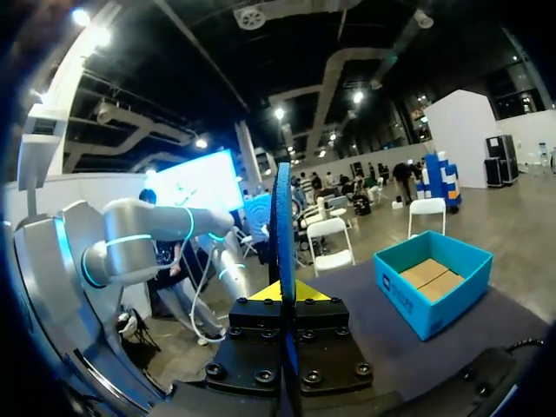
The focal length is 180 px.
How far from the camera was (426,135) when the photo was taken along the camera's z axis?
15.826 ft

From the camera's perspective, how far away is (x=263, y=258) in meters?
3.586

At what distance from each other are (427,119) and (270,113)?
224.05 inches

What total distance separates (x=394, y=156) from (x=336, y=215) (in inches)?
172.43

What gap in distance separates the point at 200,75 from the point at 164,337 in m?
5.445

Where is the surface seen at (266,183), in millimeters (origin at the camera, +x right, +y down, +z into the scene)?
(-847, -1064, 6401)

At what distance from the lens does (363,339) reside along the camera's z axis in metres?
0.411

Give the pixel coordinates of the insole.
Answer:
[280, 218]

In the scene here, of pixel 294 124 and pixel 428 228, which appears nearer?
pixel 428 228

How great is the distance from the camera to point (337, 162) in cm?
629.8

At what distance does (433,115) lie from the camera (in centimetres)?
410.7

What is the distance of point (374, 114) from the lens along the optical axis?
19.652ft

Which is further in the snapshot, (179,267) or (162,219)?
(179,267)

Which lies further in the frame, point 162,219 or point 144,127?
point 144,127

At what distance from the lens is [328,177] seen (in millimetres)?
6144

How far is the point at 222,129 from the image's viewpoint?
5.550 m

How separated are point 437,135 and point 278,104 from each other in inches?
223.20

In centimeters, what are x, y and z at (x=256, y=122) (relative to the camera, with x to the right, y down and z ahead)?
(-121.3, -332.6, 597.8)
